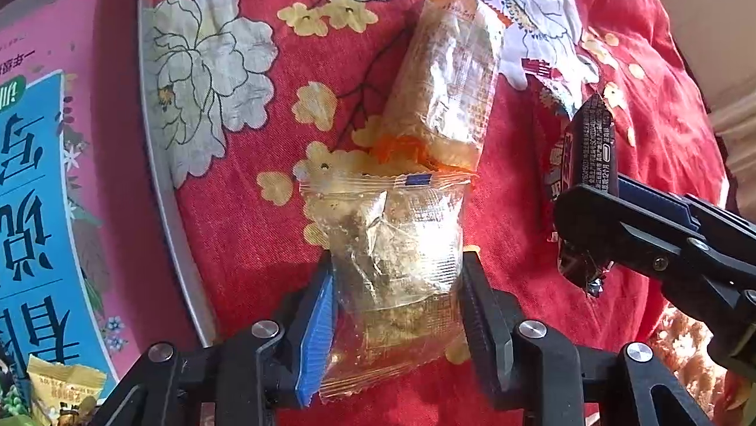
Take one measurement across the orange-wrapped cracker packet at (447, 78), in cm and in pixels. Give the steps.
True size ≈ 4.5 cm
Endpoints: (402, 65), (494, 92)
Size in pixels = √((494 - 402)² + (92 - 65)²) = 96 px
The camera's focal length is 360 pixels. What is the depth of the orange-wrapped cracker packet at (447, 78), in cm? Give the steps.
Distance = focal length · true size / size in pixels = 360 · 4.5 / 96 = 16.9 cm
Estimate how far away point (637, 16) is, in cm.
27.9
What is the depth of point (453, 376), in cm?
14.7
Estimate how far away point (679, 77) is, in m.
0.30
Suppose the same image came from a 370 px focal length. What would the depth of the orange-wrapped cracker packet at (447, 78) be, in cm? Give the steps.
Distance = focal length · true size / size in pixels = 370 · 4.5 / 96 = 17.3 cm
